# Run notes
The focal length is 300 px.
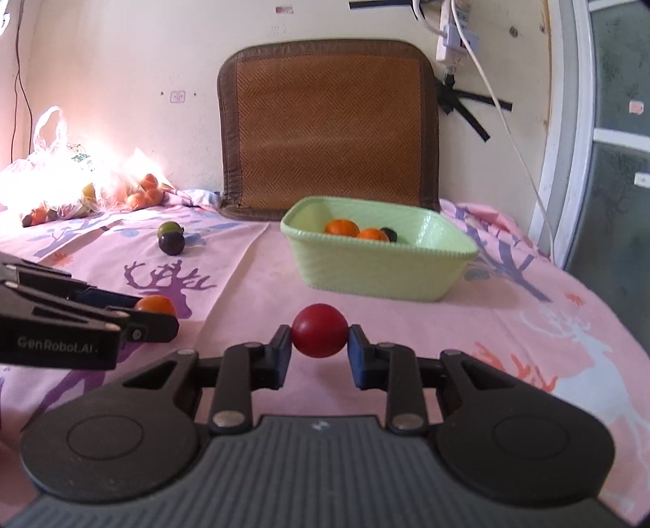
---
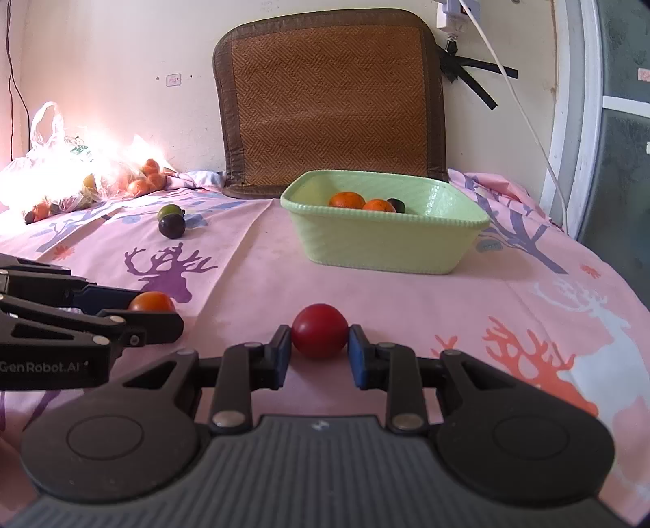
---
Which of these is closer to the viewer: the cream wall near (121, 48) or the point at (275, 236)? The point at (275, 236)
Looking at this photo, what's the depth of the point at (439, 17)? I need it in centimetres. Around 35.5 cm
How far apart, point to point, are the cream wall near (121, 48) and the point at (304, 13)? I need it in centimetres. Around 38.9 cm
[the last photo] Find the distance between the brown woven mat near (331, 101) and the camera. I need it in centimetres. Around 45.3 cm
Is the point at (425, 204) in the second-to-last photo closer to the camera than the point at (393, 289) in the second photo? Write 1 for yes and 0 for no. 0
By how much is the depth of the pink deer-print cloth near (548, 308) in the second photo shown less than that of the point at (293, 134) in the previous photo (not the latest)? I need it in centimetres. 29.9 cm
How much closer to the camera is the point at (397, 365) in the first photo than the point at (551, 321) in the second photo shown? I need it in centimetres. 9.7 cm
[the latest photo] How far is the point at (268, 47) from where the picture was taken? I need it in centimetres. Around 41.3 cm
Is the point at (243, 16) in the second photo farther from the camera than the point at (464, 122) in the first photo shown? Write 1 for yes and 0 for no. 0
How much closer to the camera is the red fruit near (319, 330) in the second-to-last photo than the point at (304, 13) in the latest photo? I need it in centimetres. 25.3 cm
